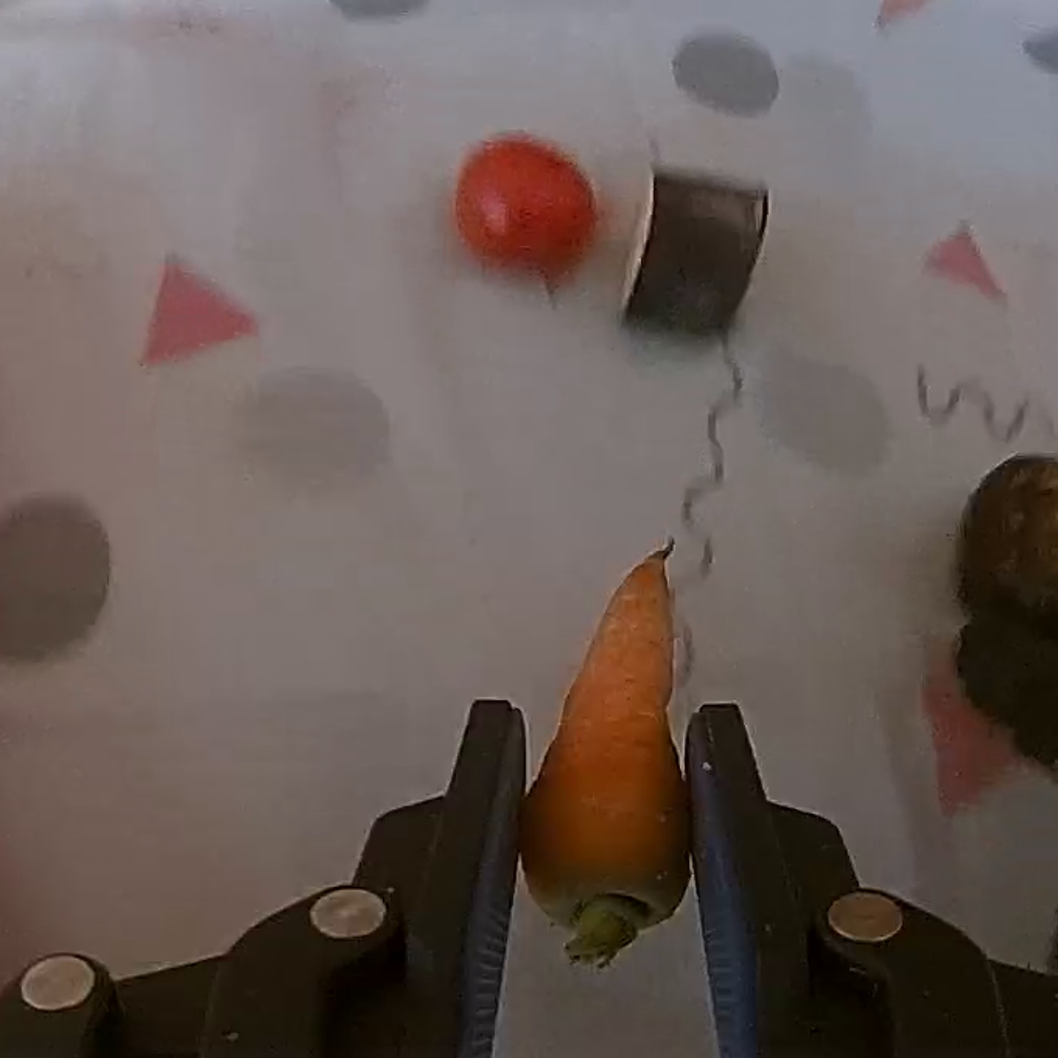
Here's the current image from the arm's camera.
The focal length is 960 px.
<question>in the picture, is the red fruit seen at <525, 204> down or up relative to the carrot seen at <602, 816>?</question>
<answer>up</answer>
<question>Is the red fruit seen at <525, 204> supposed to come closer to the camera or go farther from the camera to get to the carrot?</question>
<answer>closer</answer>
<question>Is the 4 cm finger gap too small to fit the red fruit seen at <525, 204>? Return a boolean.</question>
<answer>false</answer>
